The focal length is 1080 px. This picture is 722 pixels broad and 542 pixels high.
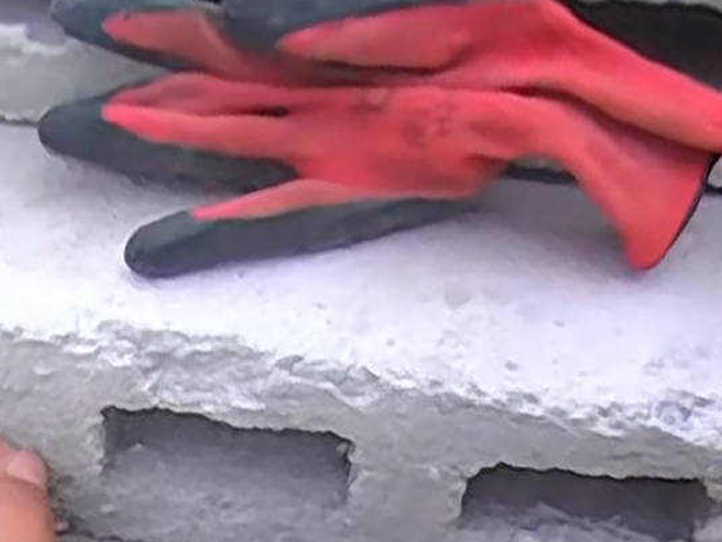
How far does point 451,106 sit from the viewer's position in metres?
0.322

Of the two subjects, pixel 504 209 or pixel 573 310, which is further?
pixel 504 209

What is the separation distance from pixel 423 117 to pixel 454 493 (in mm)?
114

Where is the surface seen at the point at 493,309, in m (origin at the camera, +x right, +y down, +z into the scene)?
(0.041, 0.012, 0.327)

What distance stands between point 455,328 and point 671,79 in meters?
0.098

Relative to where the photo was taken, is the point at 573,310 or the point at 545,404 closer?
the point at 545,404

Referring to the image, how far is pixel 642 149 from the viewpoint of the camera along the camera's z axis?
12.68 inches

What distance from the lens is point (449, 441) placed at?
1.010 feet

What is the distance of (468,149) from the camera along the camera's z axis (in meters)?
0.326

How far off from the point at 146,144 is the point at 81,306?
55 millimetres

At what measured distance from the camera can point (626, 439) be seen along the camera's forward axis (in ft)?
0.976

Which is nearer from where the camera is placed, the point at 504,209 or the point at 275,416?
the point at 275,416

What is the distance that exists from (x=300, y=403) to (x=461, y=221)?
0.297 ft

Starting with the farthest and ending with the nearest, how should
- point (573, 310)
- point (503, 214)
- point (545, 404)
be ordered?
point (503, 214) → point (573, 310) → point (545, 404)

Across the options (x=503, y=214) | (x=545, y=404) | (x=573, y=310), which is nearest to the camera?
(x=545, y=404)

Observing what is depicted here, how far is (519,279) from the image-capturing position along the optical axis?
1.114 feet

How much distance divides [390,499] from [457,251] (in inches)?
3.21

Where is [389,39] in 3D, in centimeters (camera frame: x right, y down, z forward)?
(0.8, -6.8, 32.0)

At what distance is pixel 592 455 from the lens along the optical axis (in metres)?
0.305

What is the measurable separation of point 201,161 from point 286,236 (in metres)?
0.038

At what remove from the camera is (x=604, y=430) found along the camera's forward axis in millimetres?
298

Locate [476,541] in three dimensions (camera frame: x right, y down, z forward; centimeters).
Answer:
(3.7, 8.7, 34.2)

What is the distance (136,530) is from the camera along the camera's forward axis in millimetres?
358
